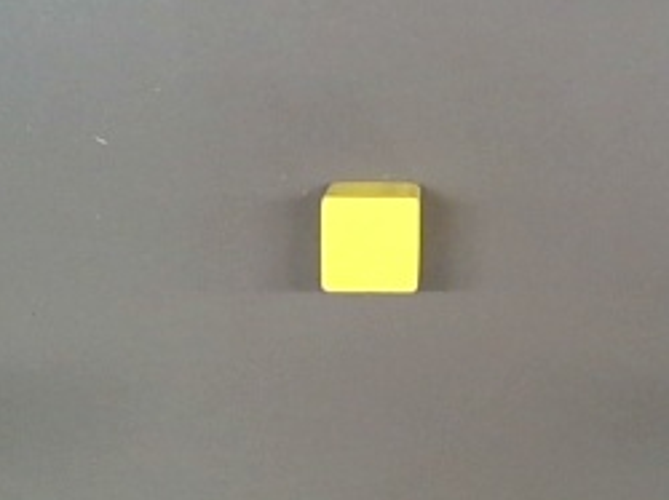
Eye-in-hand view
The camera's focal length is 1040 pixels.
Q1. Give me the range from the camera to the block at column 370, row 236.
A1. 0.519 meters.

Q2. Judging by the image, how wide do you think the block at column 370, row 236 is?
A2. 0.052 meters.

